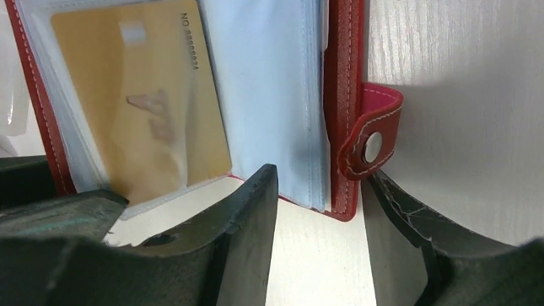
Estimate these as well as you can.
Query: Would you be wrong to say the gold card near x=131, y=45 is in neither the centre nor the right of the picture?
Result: no
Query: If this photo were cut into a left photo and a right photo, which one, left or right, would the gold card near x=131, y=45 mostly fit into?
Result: left
